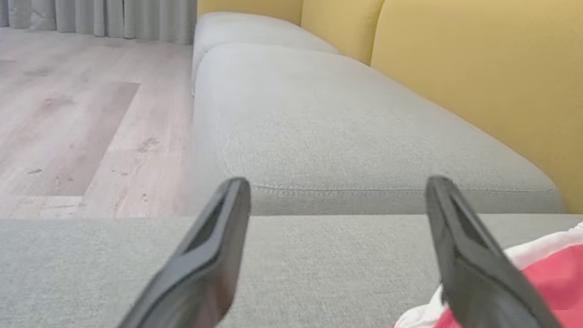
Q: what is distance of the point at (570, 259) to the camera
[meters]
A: roughly 0.299 m
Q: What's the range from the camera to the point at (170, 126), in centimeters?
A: roughly 173.5 cm
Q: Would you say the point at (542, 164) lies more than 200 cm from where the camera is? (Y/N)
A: N
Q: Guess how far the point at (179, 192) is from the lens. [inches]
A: roughly 49.0 in
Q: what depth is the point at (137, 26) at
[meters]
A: roughly 3.456 m
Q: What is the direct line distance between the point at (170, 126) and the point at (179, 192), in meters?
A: roughly 0.558 m
